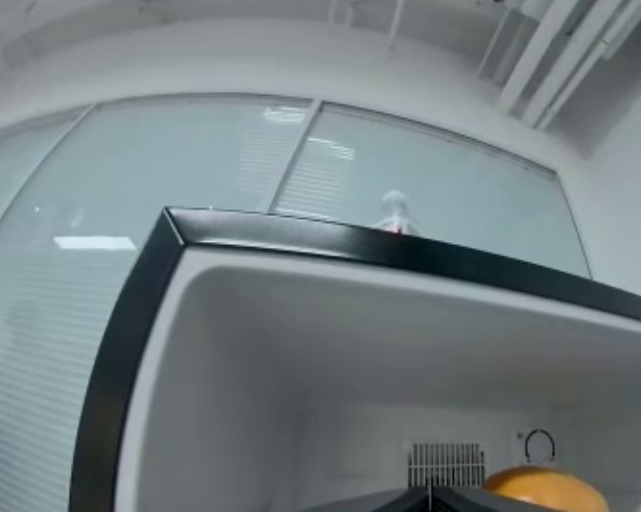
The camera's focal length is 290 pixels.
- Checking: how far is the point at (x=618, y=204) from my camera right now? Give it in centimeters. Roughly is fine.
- 89 centimeters
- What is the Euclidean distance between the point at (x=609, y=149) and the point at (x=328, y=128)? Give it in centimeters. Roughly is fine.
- 132 centimeters
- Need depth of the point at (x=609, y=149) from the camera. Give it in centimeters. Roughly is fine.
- 100 centimeters
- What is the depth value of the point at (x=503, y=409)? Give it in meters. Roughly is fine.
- 0.24 meters
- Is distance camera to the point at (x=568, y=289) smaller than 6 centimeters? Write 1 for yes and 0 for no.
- 0
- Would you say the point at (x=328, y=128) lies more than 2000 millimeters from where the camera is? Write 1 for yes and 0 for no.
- 0
